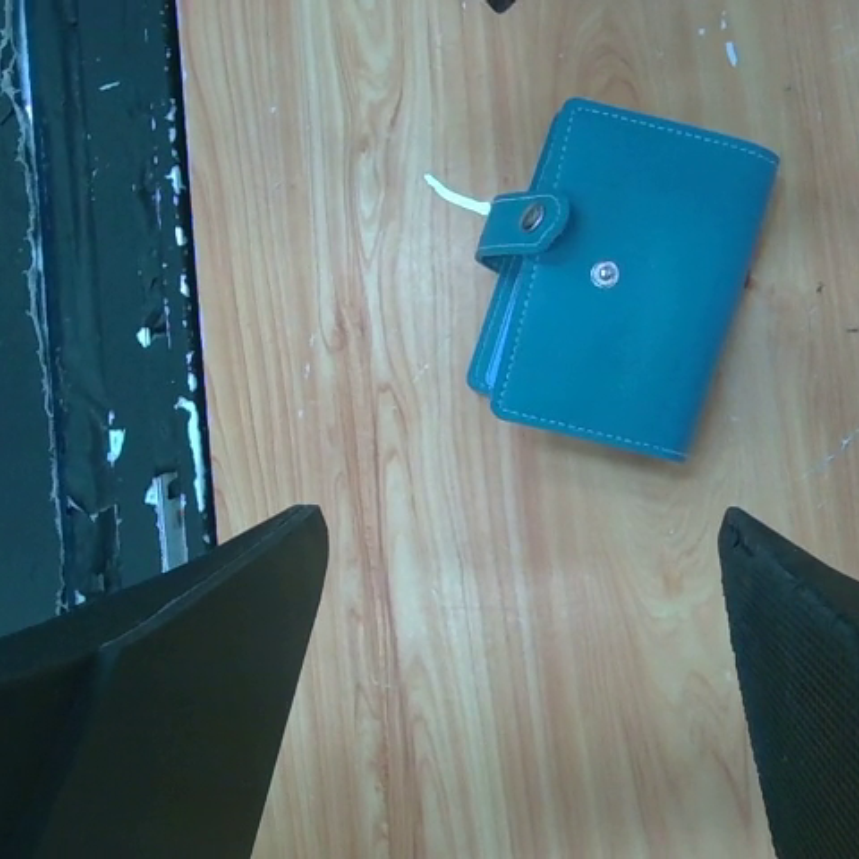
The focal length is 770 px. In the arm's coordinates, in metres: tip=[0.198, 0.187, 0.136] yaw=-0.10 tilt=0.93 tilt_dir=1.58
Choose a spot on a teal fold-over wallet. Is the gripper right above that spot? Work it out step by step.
Teal fold-over wallet: at (616, 249)
Going straight down, the gripper lands at: (578, 500)
Error right in the image: about 0.015 m
Error up in the image: about 0.080 m
Image right, in the arm's axes = (cos(yaw), sin(yaw)) = (cos(-0.10), sin(-0.10)) = (0.995, -0.100)
Image up, in the arm's axes = (-sin(yaw), cos(yaw)) = (0.100, 0.995)
Move = error right * image right + error up * image up = 0.015 * (0.995, -0.100) + 0.080 * (0.100, 0.995) = (0.023, 0.078) m
Target = tip + move = (0.198, 0.187) + (0.023, 0.078) = (0.221, 0.265) m
Length of the move = sqrt(0.023^2 + 0.078^2) = 0.081 m
Lined up (within 0.02 m)? 0.081 >= 0.02, so no
